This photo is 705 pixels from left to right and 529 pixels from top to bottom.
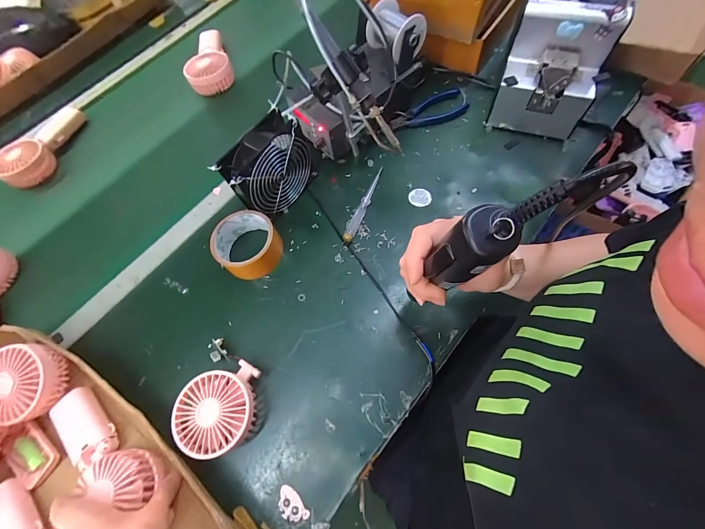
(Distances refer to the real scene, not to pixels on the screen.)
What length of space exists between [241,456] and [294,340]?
146 mm

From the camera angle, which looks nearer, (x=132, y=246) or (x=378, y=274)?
(x=378, y=274)

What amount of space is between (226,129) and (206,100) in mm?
61

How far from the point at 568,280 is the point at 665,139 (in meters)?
0.821

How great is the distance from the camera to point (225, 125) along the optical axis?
644 millimetres

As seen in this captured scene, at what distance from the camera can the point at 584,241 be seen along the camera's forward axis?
15.47 inches

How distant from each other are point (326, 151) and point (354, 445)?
0.423m

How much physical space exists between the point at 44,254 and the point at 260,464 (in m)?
0.490

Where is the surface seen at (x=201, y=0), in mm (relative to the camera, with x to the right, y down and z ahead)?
(-350, -611, 742)

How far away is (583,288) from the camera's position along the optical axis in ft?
0.890

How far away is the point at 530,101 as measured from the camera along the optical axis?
0.462 meters

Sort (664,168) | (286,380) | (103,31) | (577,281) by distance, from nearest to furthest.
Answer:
1. (577,281)
2. (286,380)
3. (103,31)
4. (664,168)

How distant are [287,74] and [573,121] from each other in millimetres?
468

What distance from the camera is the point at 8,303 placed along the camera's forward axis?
50.1 centimetres

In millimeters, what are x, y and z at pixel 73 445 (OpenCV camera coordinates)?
(-317, 205, 364)

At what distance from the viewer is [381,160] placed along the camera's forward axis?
1.684 feet

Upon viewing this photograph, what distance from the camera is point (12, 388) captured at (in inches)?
14.48

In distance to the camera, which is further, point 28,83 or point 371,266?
point 28,83

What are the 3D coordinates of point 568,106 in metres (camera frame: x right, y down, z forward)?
(0.308, -0.226, 0.457)

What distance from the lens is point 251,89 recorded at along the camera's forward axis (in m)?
0.650

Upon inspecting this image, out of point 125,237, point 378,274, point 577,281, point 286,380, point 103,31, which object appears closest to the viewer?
point 577,281

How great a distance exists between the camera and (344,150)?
1.726ft

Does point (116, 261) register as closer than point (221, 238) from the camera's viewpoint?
No
